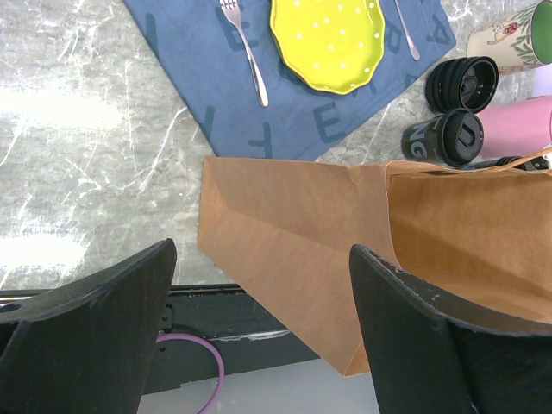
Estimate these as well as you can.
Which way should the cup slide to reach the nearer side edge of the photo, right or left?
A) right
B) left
A
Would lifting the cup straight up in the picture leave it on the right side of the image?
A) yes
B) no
A
